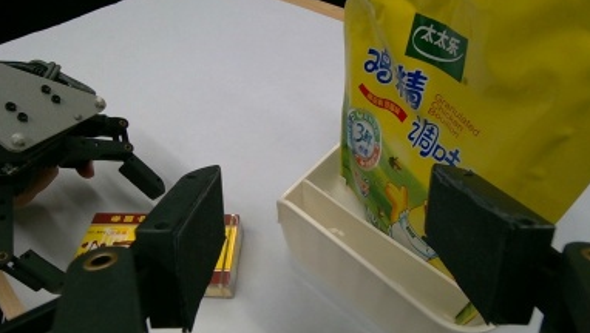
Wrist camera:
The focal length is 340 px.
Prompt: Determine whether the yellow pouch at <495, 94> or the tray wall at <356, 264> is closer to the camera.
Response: The yellow pouch is nearer the lens.

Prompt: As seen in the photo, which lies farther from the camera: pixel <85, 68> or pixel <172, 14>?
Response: Farther: pixel <172, 14>

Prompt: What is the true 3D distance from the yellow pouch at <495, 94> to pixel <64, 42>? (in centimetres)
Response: 58.5 centimeters or so.

